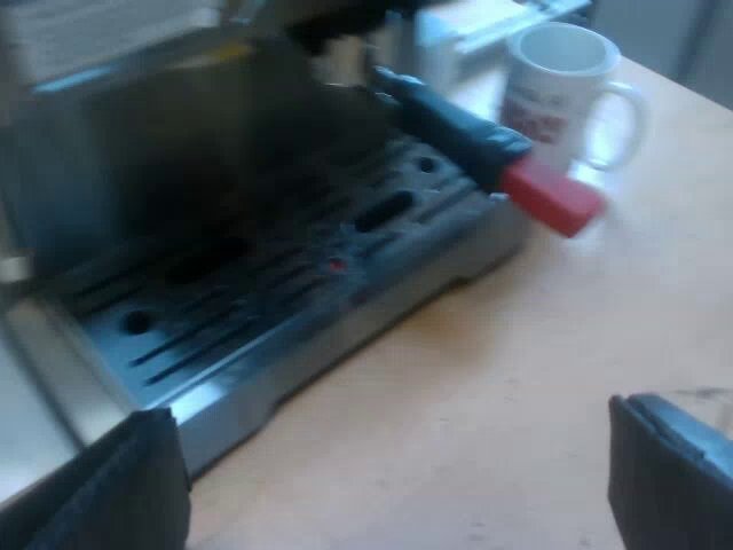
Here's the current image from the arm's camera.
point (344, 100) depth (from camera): 49 cm
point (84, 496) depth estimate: 9 cm
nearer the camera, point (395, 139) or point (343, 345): point (343, 345)
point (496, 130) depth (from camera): 35 cm
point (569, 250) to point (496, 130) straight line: 19 cm
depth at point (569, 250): 52 cm
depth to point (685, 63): 131 cm
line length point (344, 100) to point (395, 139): 5 cm
